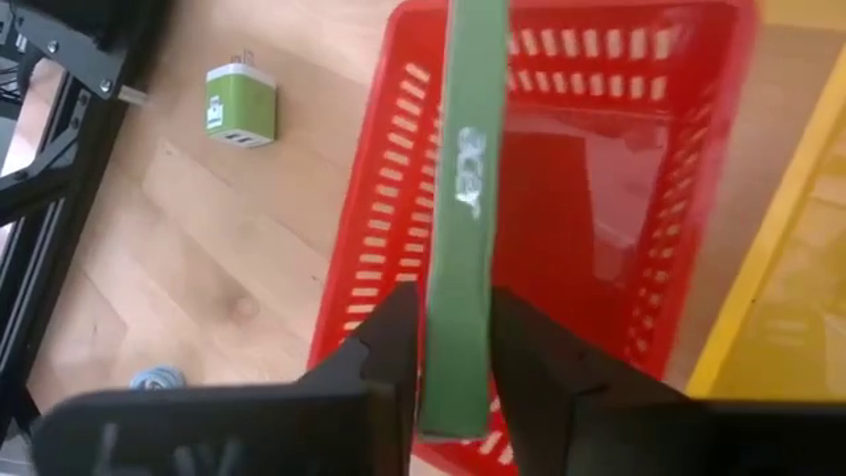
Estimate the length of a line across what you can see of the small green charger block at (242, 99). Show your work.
Physical size ≈ 3.9 cm
Edge pixels: (205, 99), (276, 99)
Size in pixels = 276 − 205 = 71 px
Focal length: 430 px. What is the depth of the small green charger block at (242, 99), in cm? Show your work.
Depth = focal length × physical size / size in pixels = 430 × 3.9 / 71 = 23.6 cm
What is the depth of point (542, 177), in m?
0.18
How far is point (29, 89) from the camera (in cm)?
42.3
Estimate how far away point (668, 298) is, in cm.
11.9
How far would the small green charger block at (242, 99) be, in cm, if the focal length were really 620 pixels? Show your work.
Depth = focal length × physical size / size in pixels = 620 × 3.9 / 71 = 34.1 cm
